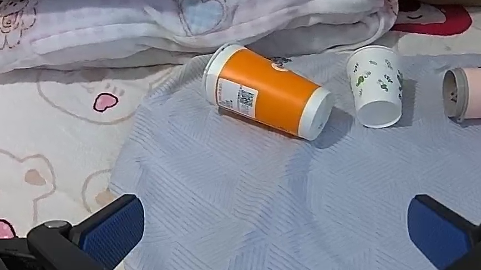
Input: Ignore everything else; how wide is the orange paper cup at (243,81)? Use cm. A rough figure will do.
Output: approximately 7 cm
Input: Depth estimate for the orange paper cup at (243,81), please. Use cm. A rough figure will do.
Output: approximately 46 cm
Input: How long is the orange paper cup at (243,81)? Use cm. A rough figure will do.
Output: approximately 15 cm
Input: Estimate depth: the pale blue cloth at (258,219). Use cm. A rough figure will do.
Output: approximately 40 cm
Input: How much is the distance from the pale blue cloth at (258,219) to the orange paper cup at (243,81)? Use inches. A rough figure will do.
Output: approximately 6 in
